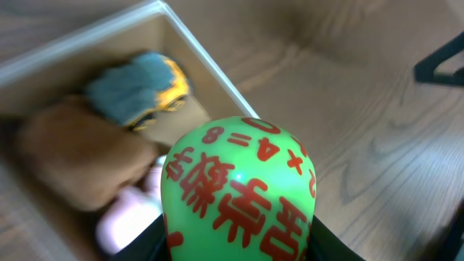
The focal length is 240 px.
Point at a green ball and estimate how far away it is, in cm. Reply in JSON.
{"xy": [239, 174], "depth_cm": 6.5}
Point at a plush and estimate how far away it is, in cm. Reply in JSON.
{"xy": [89, 158], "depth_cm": 19.1}
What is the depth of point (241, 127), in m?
0.077
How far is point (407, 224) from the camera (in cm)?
37.4
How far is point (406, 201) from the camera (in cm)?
38.4
